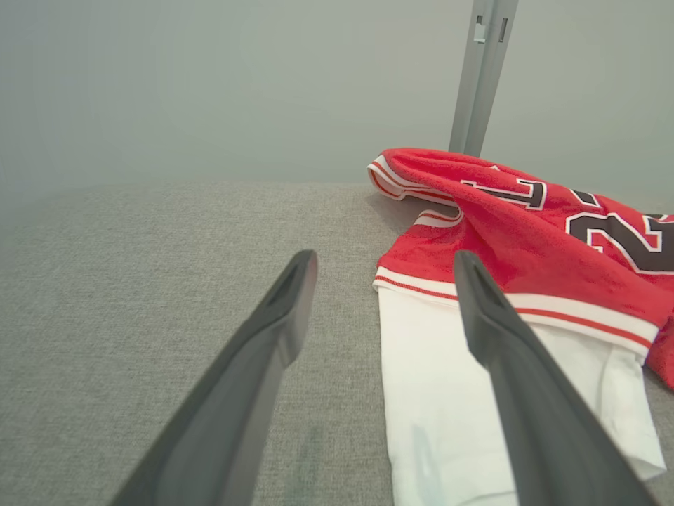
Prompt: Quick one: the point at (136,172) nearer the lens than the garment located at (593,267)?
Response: No.

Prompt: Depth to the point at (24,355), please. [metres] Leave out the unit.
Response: 0.209

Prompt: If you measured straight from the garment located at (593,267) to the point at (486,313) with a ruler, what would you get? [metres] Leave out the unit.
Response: 0.131

